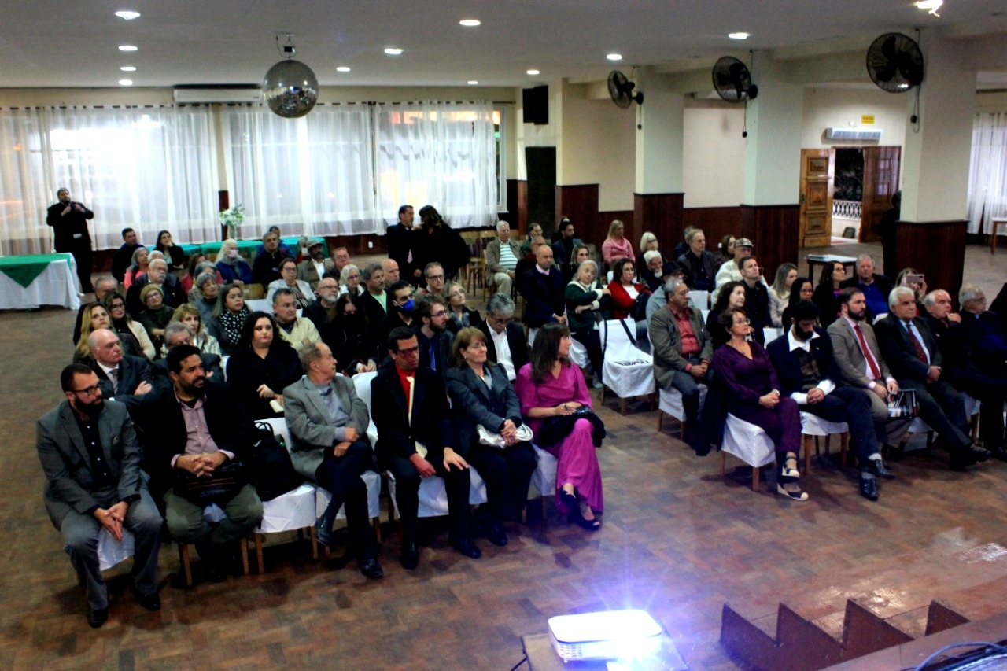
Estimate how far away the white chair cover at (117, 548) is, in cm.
419.9
